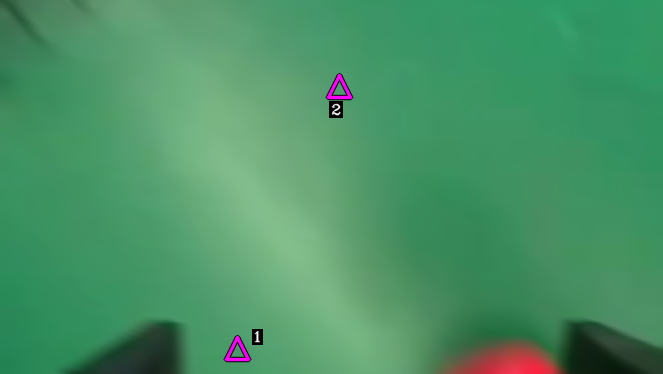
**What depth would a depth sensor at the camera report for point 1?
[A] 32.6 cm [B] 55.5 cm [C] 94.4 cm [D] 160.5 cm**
A

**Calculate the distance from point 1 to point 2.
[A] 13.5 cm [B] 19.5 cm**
A

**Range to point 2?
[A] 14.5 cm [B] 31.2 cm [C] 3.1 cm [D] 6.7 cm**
B

